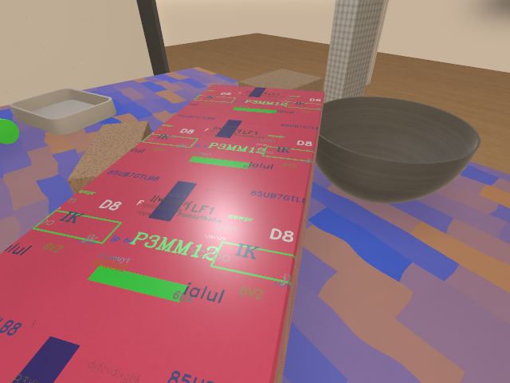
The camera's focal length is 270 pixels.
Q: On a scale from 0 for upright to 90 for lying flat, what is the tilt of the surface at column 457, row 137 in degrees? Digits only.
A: 6
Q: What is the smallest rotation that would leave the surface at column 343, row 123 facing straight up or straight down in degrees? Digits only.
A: 71
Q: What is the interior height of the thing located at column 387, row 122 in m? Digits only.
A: 0.06
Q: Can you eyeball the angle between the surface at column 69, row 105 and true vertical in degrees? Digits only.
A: 90
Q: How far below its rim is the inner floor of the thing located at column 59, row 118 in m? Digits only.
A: 0.02
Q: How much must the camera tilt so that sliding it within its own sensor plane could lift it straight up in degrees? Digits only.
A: 38
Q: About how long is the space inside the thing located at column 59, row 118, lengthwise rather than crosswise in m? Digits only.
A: 0.13
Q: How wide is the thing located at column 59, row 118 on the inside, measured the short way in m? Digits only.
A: 0.09
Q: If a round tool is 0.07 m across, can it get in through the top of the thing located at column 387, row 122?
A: yes
